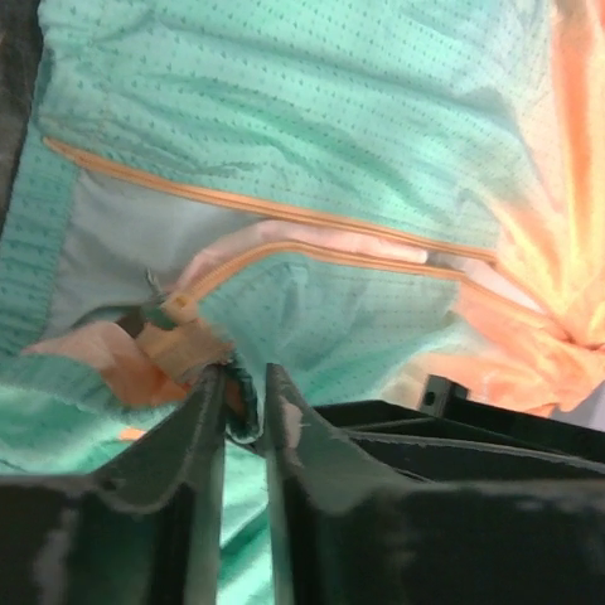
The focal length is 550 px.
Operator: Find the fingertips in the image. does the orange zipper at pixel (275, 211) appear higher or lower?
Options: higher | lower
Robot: higher
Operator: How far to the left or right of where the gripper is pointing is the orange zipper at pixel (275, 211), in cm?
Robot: Right 1.4 centimeters.
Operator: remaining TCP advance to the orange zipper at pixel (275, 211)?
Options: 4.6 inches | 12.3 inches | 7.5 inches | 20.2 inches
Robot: 4.6 inches
